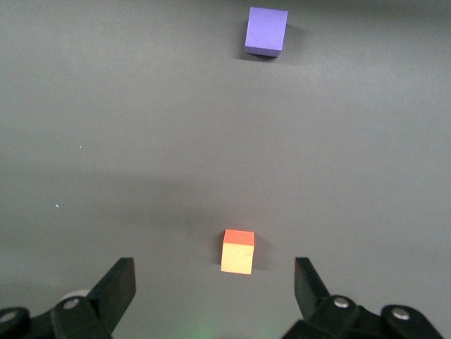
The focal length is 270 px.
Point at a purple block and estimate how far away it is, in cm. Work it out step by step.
Position in the image: (266, 24)
Edges: (247, 29), (284, 34)
Span in the image = sqrt((284 - 247)^2 + (34 - 29)^2) = 37 px
Actual span: about 5.9 cm
Distance = focal length * actual span / span in the image = 270 * 5.9 / 37 = 43.1 cm
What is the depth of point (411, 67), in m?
0.485
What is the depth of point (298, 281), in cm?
14.0
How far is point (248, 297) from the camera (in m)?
0.609
